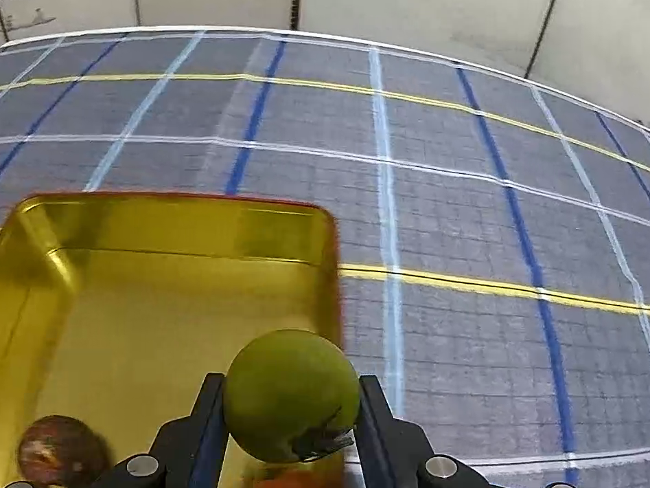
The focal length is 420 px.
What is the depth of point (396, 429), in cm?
8.8
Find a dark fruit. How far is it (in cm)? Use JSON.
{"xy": [60, 453], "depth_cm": 14.5}
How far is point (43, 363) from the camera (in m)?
0.19
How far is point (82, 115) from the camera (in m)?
0.33
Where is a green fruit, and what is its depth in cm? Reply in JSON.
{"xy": [293, 388], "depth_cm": 9.5}
